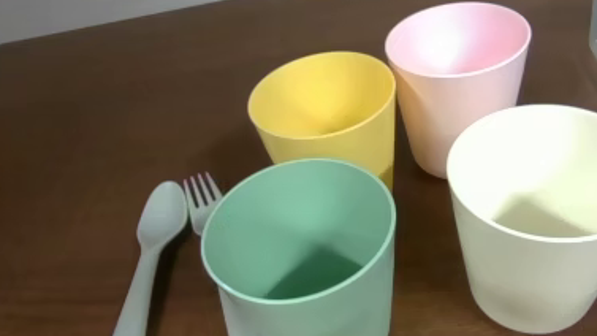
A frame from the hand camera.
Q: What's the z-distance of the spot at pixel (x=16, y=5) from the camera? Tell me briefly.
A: Maybe 0.637 meters.
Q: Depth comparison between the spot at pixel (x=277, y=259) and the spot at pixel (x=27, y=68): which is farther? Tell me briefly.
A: The farther one is the spot at pixel (x=27, y=68).
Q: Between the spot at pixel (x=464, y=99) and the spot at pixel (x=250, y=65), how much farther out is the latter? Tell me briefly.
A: The spot at pixel (x=250, y=65) is farther by 0.219 meters.
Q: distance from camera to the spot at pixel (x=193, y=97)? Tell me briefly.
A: It's roughly 0.462 meters from the lens.
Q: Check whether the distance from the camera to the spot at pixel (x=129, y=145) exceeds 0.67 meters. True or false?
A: false
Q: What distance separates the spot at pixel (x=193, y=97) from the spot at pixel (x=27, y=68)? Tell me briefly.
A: approx 0.246 meters
